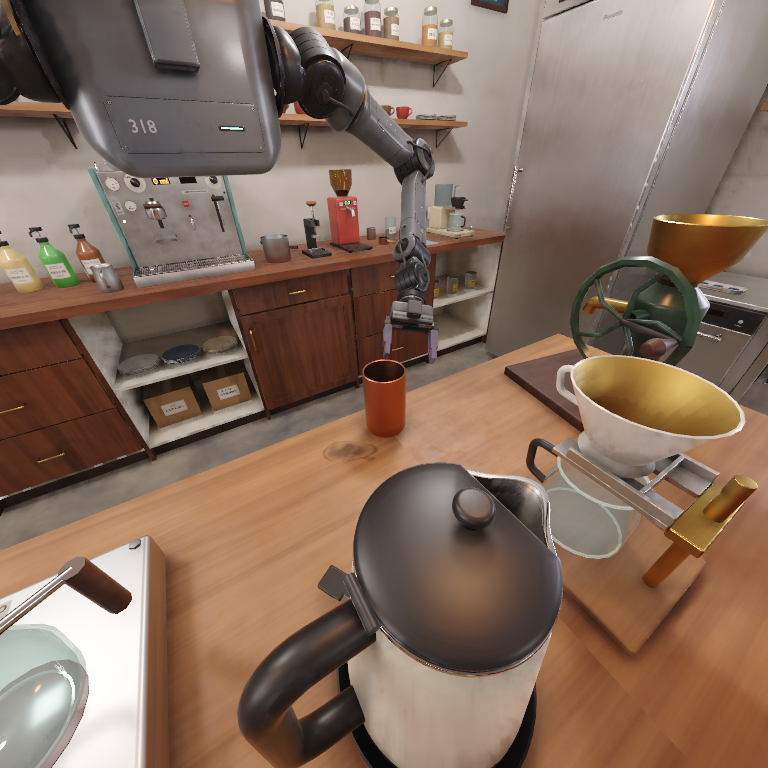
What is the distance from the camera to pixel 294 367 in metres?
1.84

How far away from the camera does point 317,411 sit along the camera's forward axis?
6.534 feet

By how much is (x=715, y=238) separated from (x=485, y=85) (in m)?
2.70

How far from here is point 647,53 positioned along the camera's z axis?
1.24 meters

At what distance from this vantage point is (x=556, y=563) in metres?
0.17

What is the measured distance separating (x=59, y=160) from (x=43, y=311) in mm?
800

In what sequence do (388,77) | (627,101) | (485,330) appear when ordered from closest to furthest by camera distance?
(627,101) → (388,77) → (485,330)

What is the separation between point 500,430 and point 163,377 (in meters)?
1.59

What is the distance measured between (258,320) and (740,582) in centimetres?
171.0

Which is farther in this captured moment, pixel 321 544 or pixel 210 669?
pixel 321 544

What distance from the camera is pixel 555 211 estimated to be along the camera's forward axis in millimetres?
1726

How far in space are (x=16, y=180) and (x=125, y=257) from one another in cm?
43.5

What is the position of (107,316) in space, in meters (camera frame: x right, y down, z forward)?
(-1.525, -0.372, 1.731)

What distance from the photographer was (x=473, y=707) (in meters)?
0.16

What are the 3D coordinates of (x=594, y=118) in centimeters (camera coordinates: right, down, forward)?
(97.3, -122.8, 145.2)

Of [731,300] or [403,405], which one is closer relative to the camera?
[403,405]

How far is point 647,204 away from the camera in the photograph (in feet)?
4.74

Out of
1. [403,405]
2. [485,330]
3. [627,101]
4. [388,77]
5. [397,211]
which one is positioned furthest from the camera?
[485,330]

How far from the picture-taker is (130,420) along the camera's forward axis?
1526 mm

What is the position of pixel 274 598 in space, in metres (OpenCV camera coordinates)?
(-0.124, 0.243, 0.356)

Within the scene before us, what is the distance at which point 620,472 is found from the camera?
307mm

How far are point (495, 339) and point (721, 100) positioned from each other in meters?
1.49
